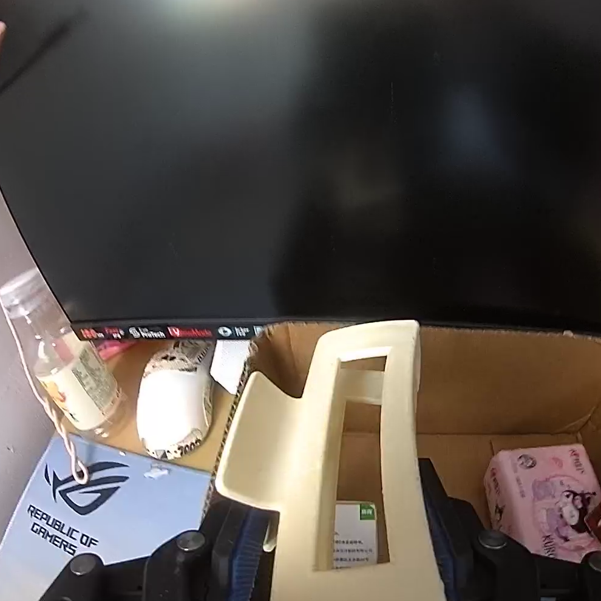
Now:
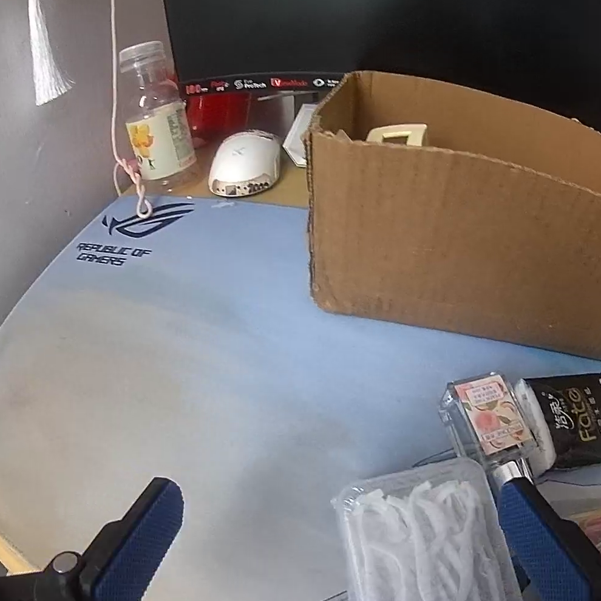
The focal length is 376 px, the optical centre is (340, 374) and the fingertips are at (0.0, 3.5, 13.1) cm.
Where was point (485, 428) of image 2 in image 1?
out of view
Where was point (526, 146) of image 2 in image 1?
[507, 378]
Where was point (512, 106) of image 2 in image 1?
[489, 339]
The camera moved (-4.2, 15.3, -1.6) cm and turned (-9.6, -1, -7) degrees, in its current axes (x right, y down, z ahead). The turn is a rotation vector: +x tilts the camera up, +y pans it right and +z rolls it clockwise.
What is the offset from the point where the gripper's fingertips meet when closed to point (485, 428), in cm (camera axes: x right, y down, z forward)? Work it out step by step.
In image 1: out of view, so can't triangulate
Depth by eye ≈ 15.0 cm
Right of the camera ≈ 6.2 cm
Down from the camera ≈ 2.3 cm
From the fingertips = (right, down, depth) − fingertips = (6.2, 2.3, 15.0) − (0.0, 3.5, 13.1) = (6.2, -1.2, 1.9) cm
Between the fingers? no
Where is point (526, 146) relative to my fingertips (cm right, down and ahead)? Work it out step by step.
In image 1: (507, 378)
Lens distortion: too large to triangulate
Depth by eye ≈ 22.1 cm
Right of the camera ≈ 14.1 cm
Down from the camera ≈ -17.4 cm
From the fingertips = (right, down, depth) − fingertips = (14.1, -17.4, 22.1) − (0.0, 3.5, 13.1) = (14.1, -20.9, 9.0) cm
Between the fingers? no
